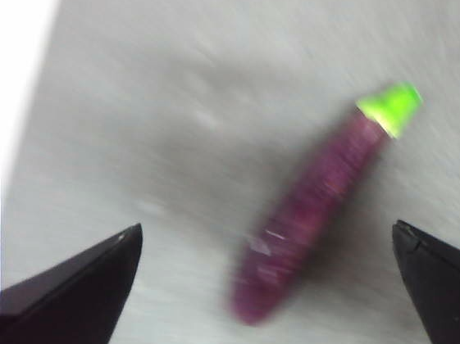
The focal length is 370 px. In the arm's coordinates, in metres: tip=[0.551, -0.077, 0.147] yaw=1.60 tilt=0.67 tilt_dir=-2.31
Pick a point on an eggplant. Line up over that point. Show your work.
Eggplant: pixel (316, 200)
Going straight down, the gripper lands at: (367, 214)
Offset right in the picture ~ -0.022 m
Offset up in the picture ~ 0.011 m
Picture right, in the arm's axes = (cos(yaw), sin(yaw)) = (cos(1.60), sin(1.60)) = (-0.029, 1.000)
Picture up, in the arm's axes = (-sin(yaw), cos(yaw)) = (-1.000, -0.029)
Move = offset right * picture right + offset up * picture up = -0.022 * (-0.029, 1.000) + 0.011 * (-1.000, -0.029) = (-0.010, -0.022) m
New position = tip + move = (0.551, -0.077) + (-0.010, -0.022) = (0.541, -0.099) m
Length of the move = sqrt((-0.010)**2 + (-0.022)**2) = 0.024 m
Lined up before the move (within 0.02 m)? 0.024 >= 0.02, so no
